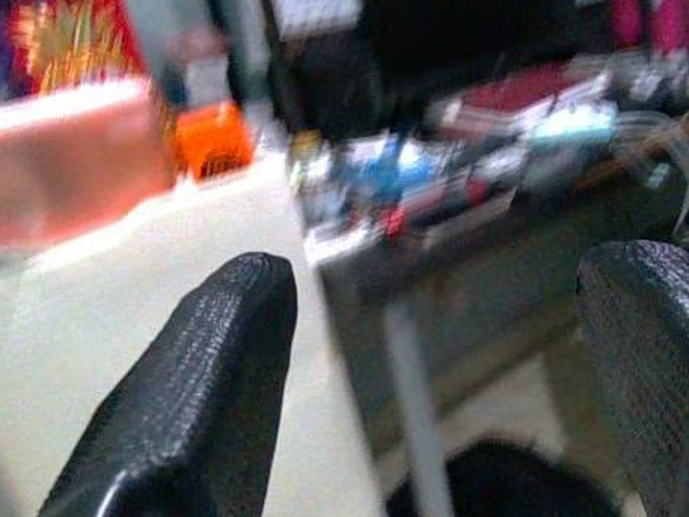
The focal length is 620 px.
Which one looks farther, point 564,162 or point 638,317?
point 564,162

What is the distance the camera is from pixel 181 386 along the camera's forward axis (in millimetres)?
65

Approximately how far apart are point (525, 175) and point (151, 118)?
0.394 m

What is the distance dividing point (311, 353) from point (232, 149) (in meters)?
0.216

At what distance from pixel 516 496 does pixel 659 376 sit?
3.238ft

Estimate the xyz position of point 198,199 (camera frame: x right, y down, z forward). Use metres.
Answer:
(-0.128, -0.053, 0.555)

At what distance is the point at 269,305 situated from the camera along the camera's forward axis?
3.30 inches

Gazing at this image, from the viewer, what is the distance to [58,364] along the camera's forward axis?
52.8 centimetres

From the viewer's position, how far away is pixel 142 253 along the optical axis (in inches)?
21.29

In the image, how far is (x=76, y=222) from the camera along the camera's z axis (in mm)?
541

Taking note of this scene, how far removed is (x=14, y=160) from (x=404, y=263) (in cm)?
35.3

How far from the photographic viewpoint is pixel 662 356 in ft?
0.230

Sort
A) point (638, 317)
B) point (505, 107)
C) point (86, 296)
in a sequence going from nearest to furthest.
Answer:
point (638, 317) < point (86, 296) < point (505, 107)

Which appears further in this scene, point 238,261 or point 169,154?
point 169,154

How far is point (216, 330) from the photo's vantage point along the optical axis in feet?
0.240

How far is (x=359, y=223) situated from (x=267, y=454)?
0.620m

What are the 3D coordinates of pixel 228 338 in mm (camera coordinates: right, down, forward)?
(-13, 9, 72)

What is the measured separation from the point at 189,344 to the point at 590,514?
1006 mm

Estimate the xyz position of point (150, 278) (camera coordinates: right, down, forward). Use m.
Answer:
(-0.166, 0.016, 0.546)

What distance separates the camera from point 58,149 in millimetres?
532

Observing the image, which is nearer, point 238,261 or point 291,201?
point 238,261

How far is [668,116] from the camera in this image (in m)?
0.851

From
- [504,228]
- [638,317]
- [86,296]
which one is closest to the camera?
[638,317]
